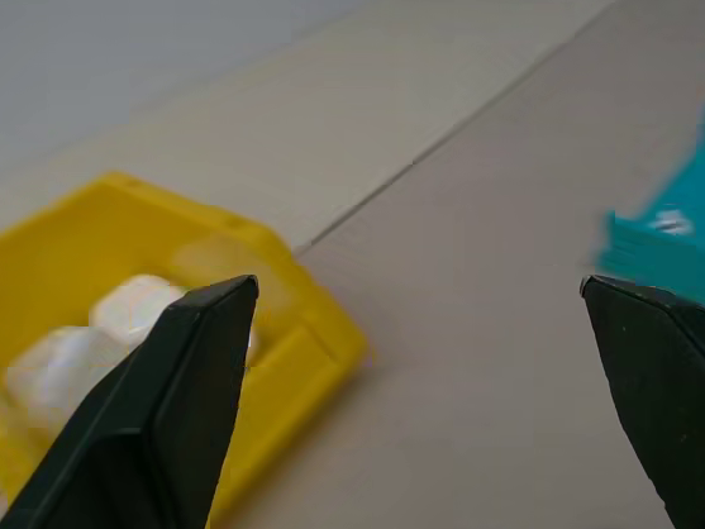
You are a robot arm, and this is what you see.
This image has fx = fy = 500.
> Along the camera's optical axis, how much farther is the point at (546,47) than the point at (194,363) (cm)? Use a full sentence.
The depth gap between the point at (194,363) and the farther point at (546,47) is 44.3 cm.
> please estimate depth for the point at (677,418)
(in cm) Use a full sentence.
Relative to the camera, the point at (677,418) sits at a depth of 7.0 cm.
> camera to the point at (109,410) distance pls
(in cm) Use a full sentence.
The distance from the camera to the point at (109,410) is 6.2 cm.
